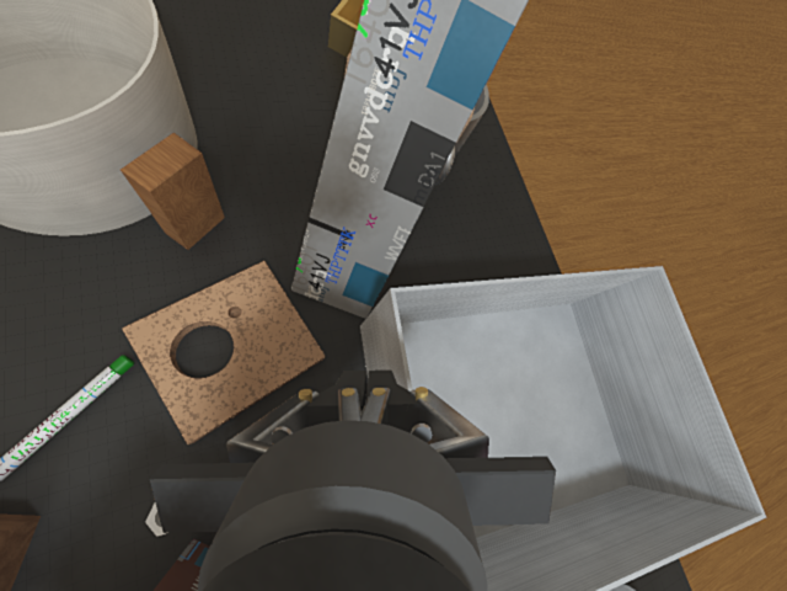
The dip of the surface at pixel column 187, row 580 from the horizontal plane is 90 degrees.
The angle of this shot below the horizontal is 66 degrees.
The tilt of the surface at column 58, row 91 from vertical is 90 degrees.
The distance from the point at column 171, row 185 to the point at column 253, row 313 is 10.1 centimetres.
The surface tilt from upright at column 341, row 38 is 0 degrees.
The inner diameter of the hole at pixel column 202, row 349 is 4.1 centimetres.
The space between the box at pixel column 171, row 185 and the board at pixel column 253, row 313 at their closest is 4.1 centimetres.
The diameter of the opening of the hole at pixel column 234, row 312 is 0.9 centimetres.
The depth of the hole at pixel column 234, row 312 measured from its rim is 0.8 centimetres.
